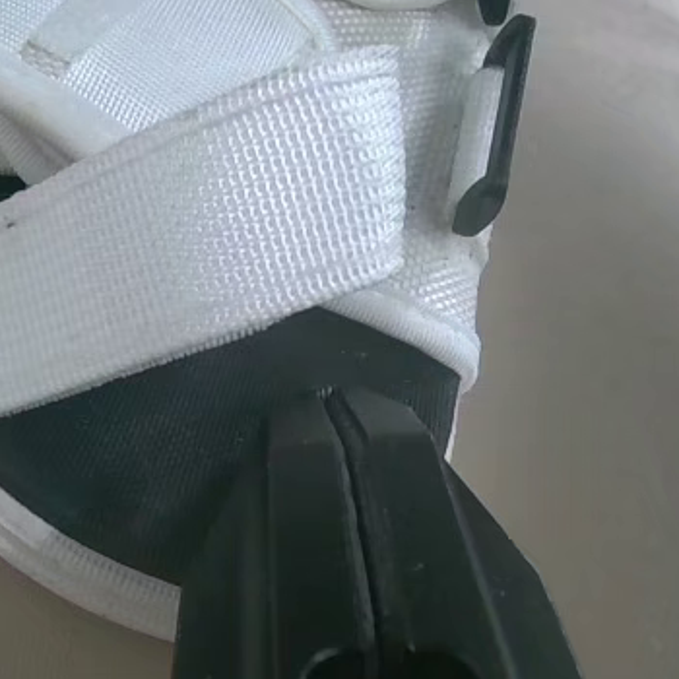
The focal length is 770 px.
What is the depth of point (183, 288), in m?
0.09
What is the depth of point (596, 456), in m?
0.14
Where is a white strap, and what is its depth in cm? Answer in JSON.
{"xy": [253, 208], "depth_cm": 8.5}
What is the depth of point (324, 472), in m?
0.07
